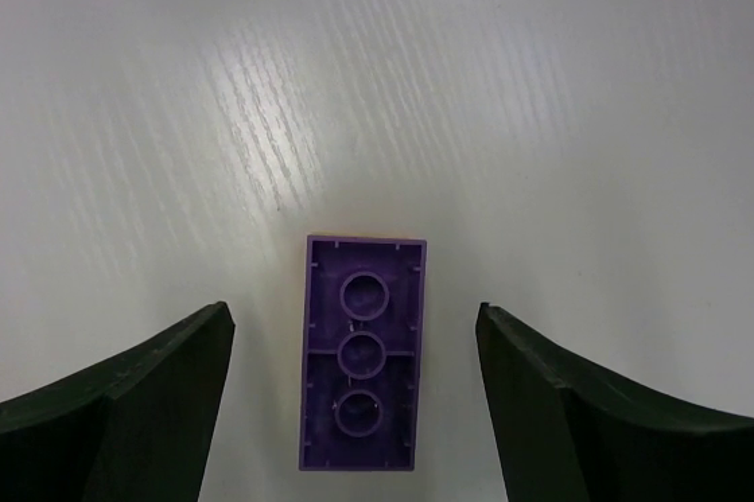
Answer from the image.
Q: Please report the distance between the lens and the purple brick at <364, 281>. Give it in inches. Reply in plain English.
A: About 5.6 inches.
